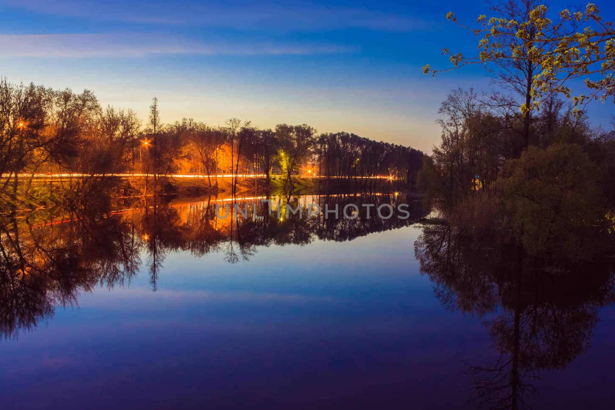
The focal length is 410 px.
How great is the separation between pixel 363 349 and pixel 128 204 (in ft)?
150

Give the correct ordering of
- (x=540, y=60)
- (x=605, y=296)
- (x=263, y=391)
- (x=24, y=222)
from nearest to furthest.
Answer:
1. (x=540, y=60)
2. (x=263, y=391)
3. (x=605, y=296)
4. (x=24, y=222)

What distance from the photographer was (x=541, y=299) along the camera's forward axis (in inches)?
532

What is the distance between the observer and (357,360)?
9.10 meters

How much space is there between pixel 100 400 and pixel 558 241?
1985cm

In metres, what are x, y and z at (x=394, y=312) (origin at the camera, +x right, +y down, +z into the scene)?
(2.69, 3.35, 12.59)

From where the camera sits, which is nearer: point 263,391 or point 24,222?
point 263,391

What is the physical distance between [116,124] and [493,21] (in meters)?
60.3

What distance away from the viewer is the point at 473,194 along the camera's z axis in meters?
34.3

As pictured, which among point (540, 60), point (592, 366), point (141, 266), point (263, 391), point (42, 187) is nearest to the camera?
point (540, 60)

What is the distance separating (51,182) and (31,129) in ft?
39.3

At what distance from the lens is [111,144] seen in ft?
169

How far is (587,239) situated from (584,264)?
1.16 metres

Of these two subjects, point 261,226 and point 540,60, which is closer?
point 540,60

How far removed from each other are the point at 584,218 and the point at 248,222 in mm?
24035

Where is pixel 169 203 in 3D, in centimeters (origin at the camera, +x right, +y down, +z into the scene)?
(-1755, -12, 5216)

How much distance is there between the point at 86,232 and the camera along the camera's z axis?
87.0 ft

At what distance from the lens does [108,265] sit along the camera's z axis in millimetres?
18206

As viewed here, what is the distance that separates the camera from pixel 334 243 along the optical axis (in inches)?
1034

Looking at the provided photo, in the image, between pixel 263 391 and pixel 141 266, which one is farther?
pixel 141 266

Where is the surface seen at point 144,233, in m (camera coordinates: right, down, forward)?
(-10.90, 1.91, 27.36)

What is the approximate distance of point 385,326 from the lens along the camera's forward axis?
11405 millimetres

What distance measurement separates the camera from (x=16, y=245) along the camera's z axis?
21.3m
